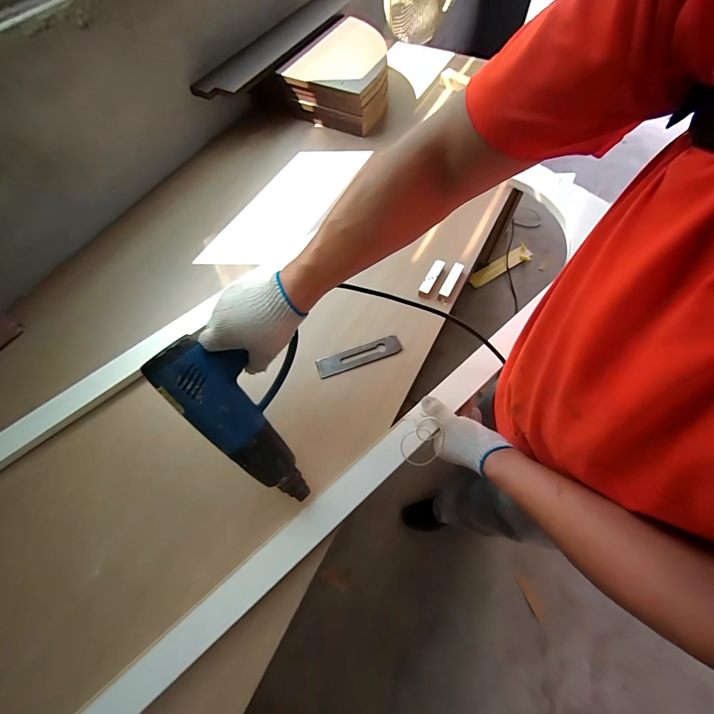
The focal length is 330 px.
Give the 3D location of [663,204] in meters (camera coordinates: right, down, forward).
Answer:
(0.198, -0.099, 0.215)

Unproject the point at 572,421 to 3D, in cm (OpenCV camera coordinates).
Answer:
(21.4, 6.3, 33.0)

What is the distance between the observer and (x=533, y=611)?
41.46 inches

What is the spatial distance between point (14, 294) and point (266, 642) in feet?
2.735

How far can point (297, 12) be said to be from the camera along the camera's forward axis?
1.004 m

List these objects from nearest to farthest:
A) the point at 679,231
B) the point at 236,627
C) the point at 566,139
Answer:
1. the point at 679,231
2. the point at 566,139
3. the point at 236,627

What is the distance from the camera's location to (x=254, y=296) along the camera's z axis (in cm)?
39.7

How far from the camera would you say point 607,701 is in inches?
38.53

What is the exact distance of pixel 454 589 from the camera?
1.092 metres

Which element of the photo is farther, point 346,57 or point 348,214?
point 346,57

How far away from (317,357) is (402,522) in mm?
838

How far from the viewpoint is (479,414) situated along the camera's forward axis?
56.5 cm

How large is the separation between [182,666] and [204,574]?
9.6cm

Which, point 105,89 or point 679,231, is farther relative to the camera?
point 105,89

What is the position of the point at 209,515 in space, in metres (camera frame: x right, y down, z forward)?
(-0.218, 0.235, 0.493)

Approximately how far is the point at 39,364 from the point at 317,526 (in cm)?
65.8

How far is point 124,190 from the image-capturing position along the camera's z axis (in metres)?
0.798

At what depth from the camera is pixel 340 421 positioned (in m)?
0.561

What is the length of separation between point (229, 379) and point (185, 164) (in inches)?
29.99

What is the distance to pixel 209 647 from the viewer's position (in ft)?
1.376

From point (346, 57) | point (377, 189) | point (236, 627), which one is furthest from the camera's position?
point (346, 57)

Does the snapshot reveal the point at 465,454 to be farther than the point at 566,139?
Yes

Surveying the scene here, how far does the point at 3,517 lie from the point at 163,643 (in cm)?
32.8
